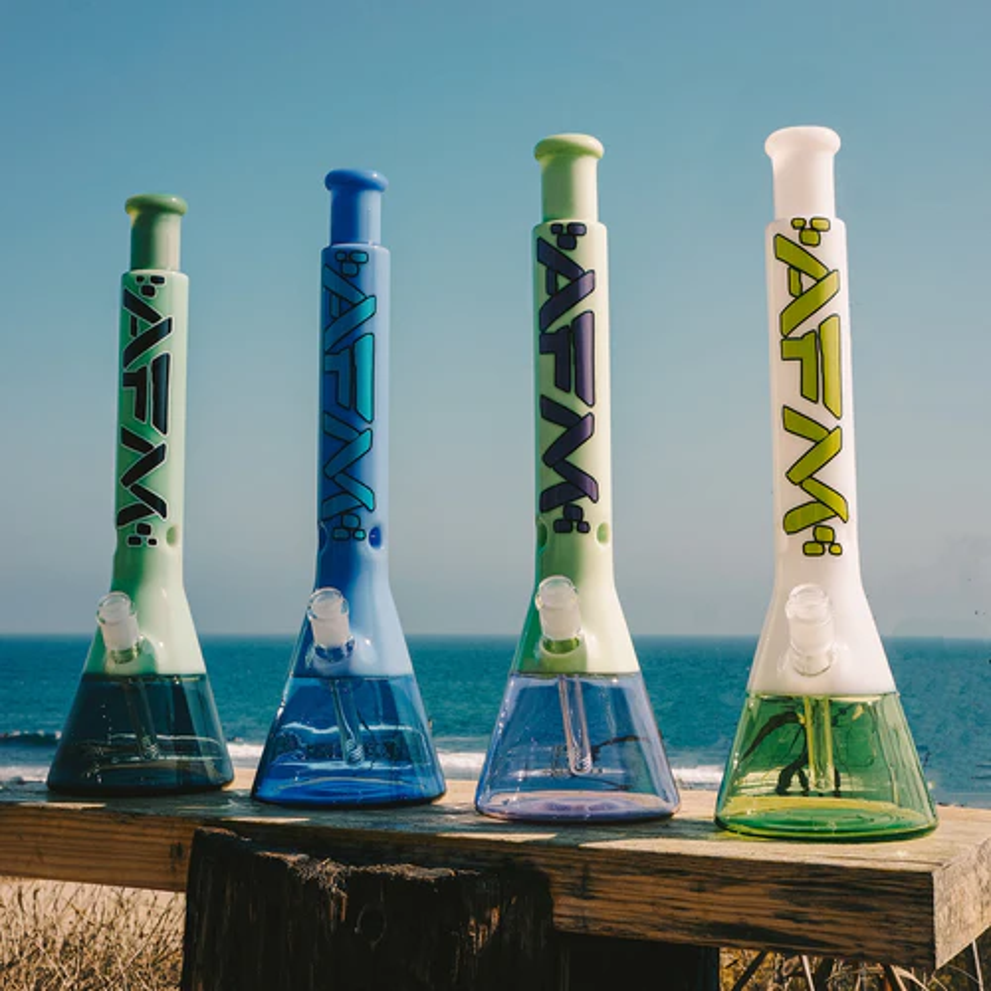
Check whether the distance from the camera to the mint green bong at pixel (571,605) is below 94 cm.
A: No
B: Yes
A: No
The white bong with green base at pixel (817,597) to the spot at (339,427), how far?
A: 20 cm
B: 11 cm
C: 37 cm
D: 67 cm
C: 37 cm
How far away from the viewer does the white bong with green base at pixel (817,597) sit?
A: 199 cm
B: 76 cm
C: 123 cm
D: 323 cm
C: 123 cm
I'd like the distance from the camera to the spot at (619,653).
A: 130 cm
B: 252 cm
A: 130 cm
